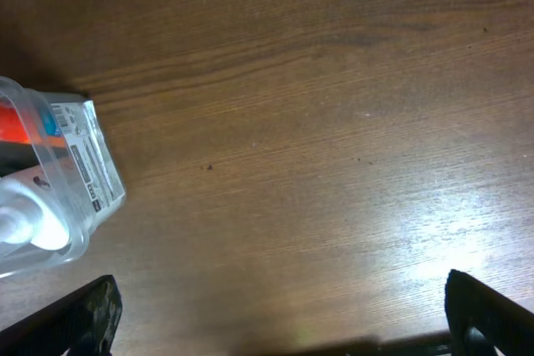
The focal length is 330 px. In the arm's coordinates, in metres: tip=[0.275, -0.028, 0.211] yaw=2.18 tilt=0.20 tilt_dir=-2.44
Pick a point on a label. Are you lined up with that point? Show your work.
Label: pixel (90, 156)
Spot straight below the gripper: (275, 157)
Offset right in the picture ≈ -0.152 m
Offset up in the picture ≈ 0.007 m
Picture right, in the arm's axes = (cos(yaw), sin(yaw)) = (cos(2.18), sin(2.18)) = (-0.572, 0.820)
Picture up, in the arm's axes = (-sin(yaw), cos(yaw)) = (-0.820, -0.572)
Move = offset right * picture right + offset up * picture up = -0.152 * (-0.572, 0.820) + 0.007 * (-0.820, -0.572) = (0.081, -0.129) m
New position = tip + move = (0.275, -0.028) + (0.081, -0.129) = (0.356, -0.157) m
Length of the move = sqrt(0.081^2 + (-0.129)^2) = 0.152 m
Lined up (within 0.02 m)? 0.152 >= 0.02, so no
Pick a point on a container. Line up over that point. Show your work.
Container: pixel (66, 153)
Spot straight below the gripper: (275, 157)
Offset right in the picture ≈ -0.152 m
Offset up in the picture ≈ 0.015 m
Picture right, in the arm's axes = (cos(yaw), sin(yaw)) = (cos(2.18), sin(2.18)) = (-0.572, 0.820)
Picture up, in the arm's axes = (-sin(yaw), cos(yaw)) = (-0.820, -0.572)
Move = offset right * picture right + offset up * picture up = -0.152 * (-0.572, 0.820) + 0.015 * (-0.820, -0.572) = (0.075, -0.133) m
New position = tip + move = (0.275, -0.028) + (0.075, -0.133) = (0.350, -0.161) m
Length of the move = sqrt(0.075^2 + (-0.133)^2) = 0.153 m
Lined up before the move (within 0.02 m)? 0.153 >= 0.02, so no
